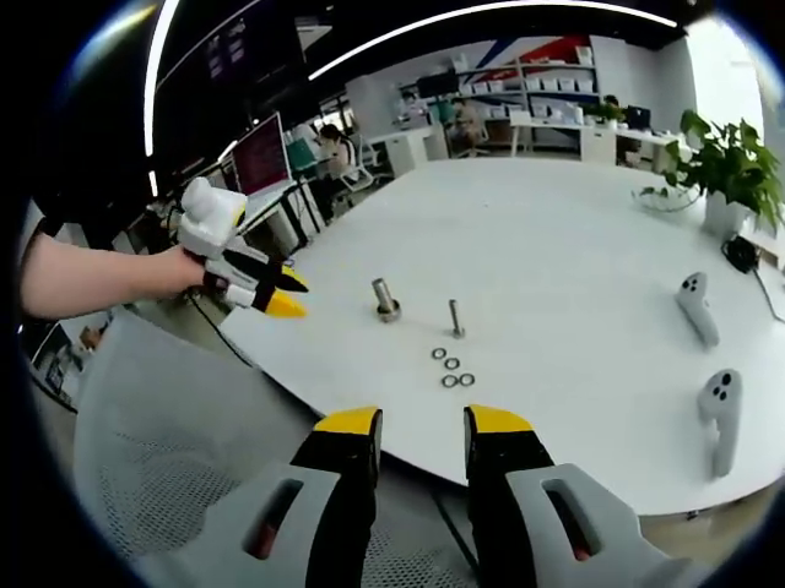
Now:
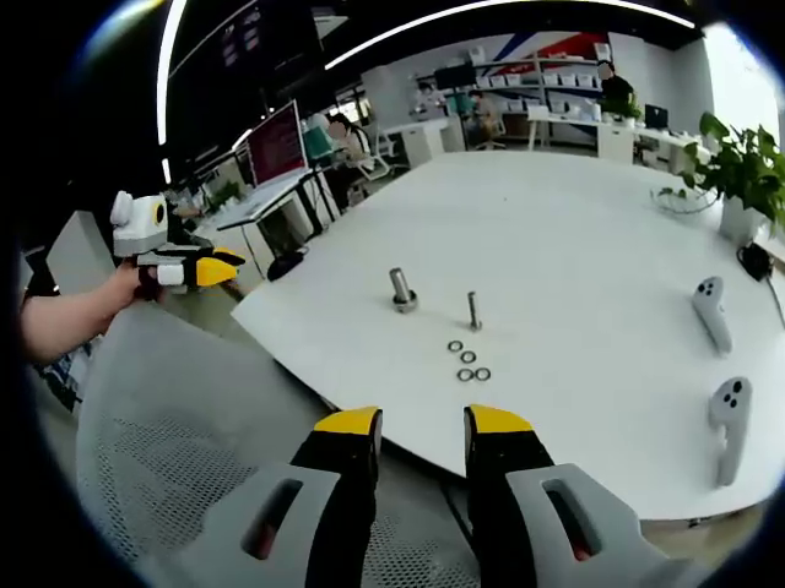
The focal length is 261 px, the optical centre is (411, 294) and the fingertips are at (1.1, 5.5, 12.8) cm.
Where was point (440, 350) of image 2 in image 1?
[425, 358]
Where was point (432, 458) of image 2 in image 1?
[425, 466]
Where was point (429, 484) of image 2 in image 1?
[422, 493]
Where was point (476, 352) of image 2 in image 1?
[460, 358]
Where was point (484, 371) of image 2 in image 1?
[468, 376]
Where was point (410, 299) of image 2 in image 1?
[393, 309]
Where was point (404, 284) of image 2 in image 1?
[387, 294]
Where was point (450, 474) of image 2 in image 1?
[444, 481]
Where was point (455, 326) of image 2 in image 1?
[438, 334]
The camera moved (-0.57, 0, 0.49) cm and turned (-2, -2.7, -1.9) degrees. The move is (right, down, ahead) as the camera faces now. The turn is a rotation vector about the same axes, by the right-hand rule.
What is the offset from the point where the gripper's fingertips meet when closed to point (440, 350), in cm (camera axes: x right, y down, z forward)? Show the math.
Same point in image 1: (425, 358)
Lens distortion: small
With the camera's turn undone = (425, 358) rotated by (2, 2.7, 1.9) degrees = (435, 349)
Disparity in x = 435 - 440 = -5 px, too small to triangulate
Estimated depth ≈ 31.6 cm
Right of the camera ≈ 3.6 cm
Down from the camera ≈ 7.0 cm
From the fingertips = (right, down, depth) - fingertips = (3.6, 7.0, 31.6) - (1.1, 5.5, 12.8) = (2.5, 1.5, 18.8) cm
Would closing now pinch that exact spot? no
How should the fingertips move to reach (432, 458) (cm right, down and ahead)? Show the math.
Same point in image 1: (425, 466)
Lens distortion: too large to triangulate
Estimated depth ≈ 21.7 cm
Right of the camera ≈ 2.0 cm
Down from the camera ≈ 16.1 cm
From the fingertips = (right, down, depth) - fingertips = (2.0, 16.1, 21.7) - (1.1, 5.5, 12.8) = (0.9, 10.6, 8.9) cm
Would closing now pinch that exact spot? no
